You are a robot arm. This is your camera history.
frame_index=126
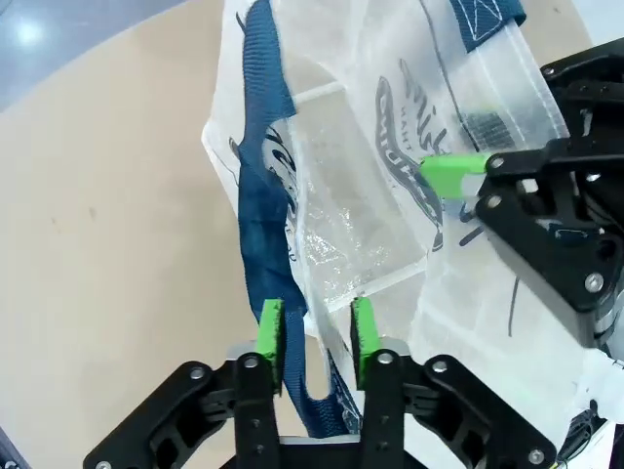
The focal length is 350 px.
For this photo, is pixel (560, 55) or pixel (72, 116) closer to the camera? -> Pixel (72, 116)
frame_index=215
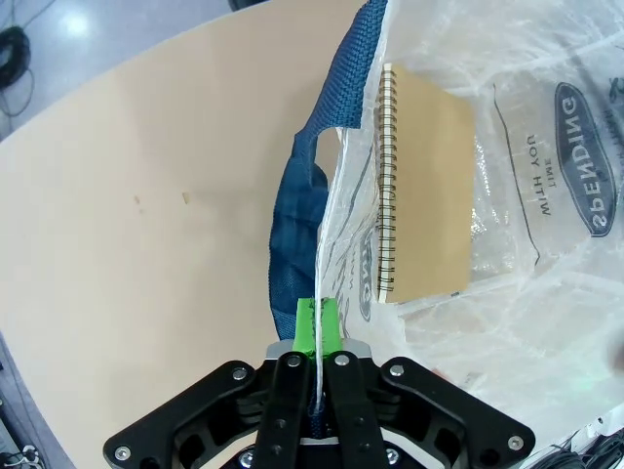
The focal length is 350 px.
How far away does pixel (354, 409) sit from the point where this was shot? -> 8.7 cm
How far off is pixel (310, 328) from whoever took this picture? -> 13.0 cm
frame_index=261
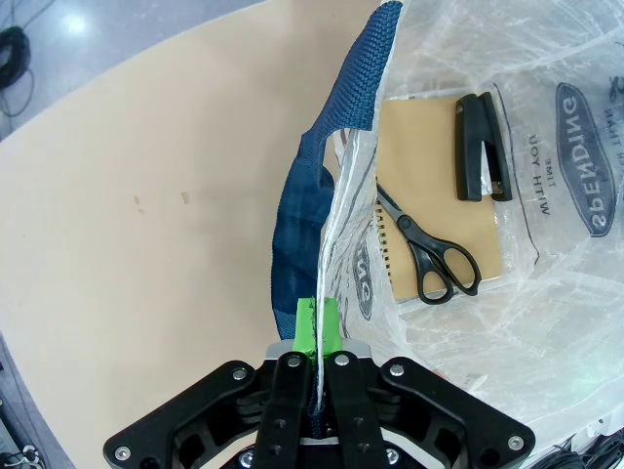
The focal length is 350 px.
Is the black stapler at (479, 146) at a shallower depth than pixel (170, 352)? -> Yes
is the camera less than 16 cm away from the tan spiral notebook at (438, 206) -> No
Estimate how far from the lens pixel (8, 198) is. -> 35.7 cm
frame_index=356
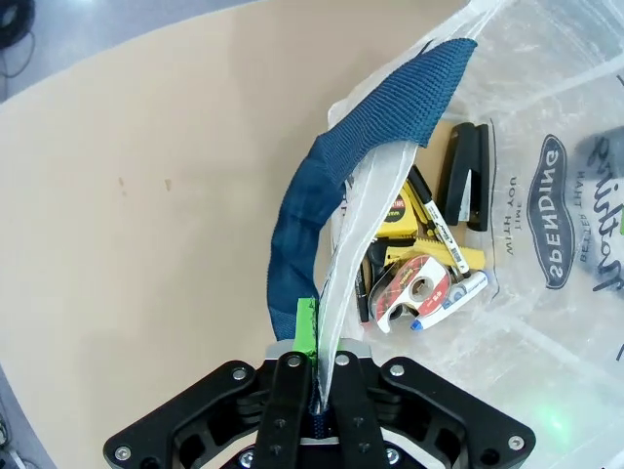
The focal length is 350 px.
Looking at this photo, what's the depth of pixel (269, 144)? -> 36.5 cm
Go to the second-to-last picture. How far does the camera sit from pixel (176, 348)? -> 37.5 cm
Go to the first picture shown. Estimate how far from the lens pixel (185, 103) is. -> 34.8 cm
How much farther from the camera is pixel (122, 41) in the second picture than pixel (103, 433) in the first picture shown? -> 83.0 cm
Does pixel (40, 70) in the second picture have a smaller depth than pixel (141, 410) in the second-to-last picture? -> No
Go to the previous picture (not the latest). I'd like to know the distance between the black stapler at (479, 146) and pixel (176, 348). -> 39.9 cm
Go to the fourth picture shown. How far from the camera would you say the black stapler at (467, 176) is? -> 35.3 cm
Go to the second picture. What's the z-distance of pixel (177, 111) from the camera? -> 35.7 cm
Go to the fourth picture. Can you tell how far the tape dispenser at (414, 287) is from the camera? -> 33.7 cm
